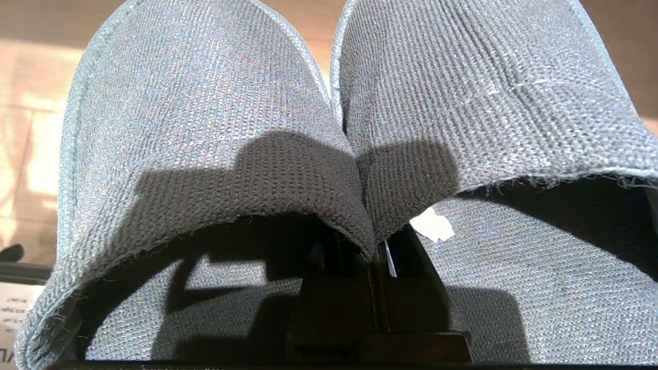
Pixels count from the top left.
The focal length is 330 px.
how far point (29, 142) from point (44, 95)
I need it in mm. approx. 89 millimeters
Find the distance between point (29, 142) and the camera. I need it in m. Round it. approx. 0.59 meters
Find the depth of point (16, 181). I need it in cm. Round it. approx. 58 centimeters
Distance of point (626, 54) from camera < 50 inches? yes
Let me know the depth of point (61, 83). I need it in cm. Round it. approx. 60 centimeters
